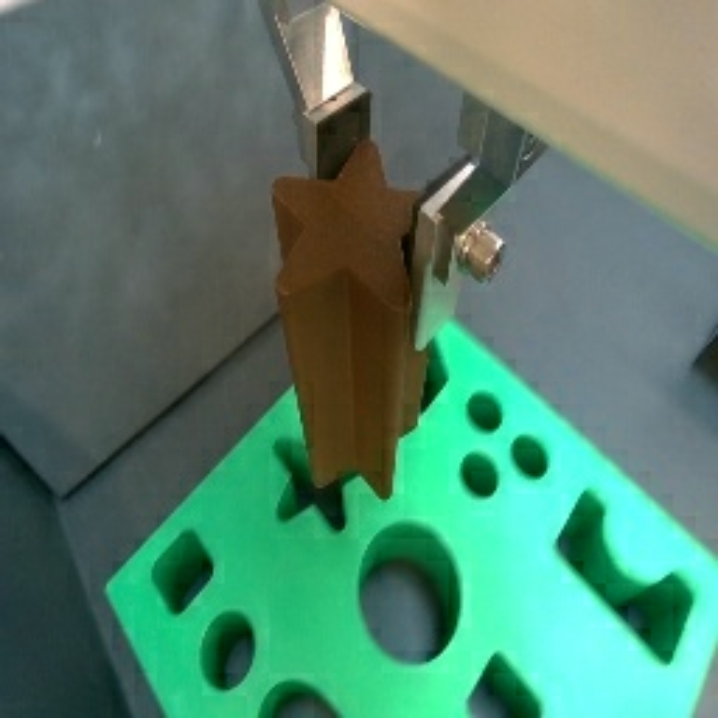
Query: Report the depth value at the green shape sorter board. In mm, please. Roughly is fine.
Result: 227
